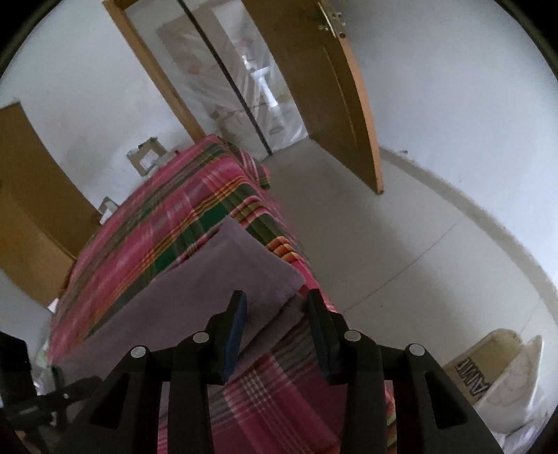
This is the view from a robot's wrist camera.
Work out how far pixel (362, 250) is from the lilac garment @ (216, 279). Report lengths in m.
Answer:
0.883 meters
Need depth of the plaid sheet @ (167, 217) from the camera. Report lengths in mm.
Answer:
314 millimeters
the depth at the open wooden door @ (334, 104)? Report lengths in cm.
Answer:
95.7 centimeters
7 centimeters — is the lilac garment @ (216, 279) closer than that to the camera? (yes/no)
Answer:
No
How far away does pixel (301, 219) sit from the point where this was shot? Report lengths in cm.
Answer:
121.0 centimeters
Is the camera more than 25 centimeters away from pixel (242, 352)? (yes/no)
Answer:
No
